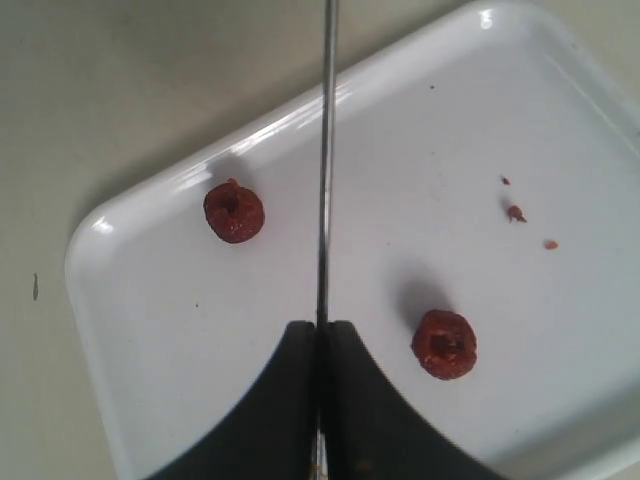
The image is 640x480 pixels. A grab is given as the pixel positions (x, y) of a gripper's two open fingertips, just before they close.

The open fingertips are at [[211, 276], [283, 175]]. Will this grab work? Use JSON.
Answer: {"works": true}

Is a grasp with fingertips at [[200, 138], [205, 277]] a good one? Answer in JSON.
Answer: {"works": false, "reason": "slips"}

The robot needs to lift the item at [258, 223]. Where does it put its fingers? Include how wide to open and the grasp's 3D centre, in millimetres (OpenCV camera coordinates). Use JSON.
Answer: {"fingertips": [[206, 258], [274, 181]], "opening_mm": 46, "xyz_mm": [-35, 0, 224]}

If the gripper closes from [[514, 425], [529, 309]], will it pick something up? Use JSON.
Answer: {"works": false, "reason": "misses"}

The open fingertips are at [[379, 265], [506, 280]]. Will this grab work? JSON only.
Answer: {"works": false, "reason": "misses"}

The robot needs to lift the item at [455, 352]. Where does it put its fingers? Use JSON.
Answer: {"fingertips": [[386, 329], [507, 367]]}

